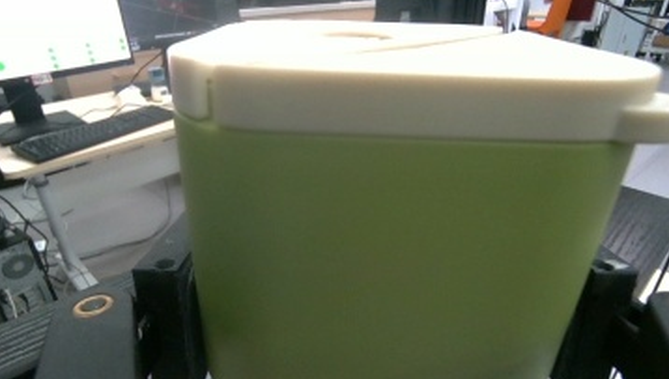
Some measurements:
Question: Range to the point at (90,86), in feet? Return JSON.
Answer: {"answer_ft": 5.3}

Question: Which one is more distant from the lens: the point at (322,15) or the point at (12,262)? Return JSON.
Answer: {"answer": "point at (322,15)"}

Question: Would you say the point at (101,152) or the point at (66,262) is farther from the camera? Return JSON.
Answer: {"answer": "point at (66,262)"}

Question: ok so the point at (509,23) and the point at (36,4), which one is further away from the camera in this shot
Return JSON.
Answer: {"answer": "point at (509,23)"}

